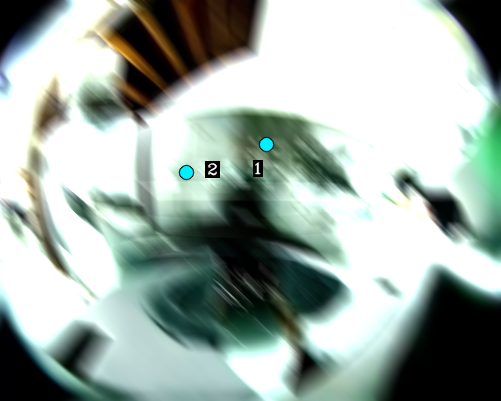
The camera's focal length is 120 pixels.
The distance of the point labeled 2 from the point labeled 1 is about 0.093 meters.
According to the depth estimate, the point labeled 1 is 0.121 meters from the camera.
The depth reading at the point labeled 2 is 0.119 meters.
